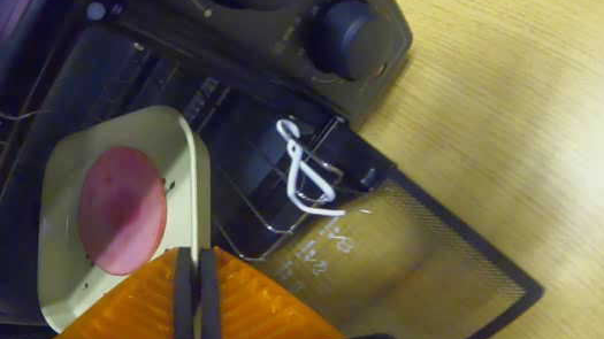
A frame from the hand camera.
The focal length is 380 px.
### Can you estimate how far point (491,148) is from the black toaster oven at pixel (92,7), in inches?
I get 7.9 in.

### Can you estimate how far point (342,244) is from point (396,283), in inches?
I get 1.8 in.

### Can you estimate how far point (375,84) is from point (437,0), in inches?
I get 3.5 in.

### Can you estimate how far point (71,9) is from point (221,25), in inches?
I get 1.9 in.

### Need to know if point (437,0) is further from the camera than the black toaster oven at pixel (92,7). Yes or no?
Yes

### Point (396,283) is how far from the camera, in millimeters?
It's about 208 mm away.

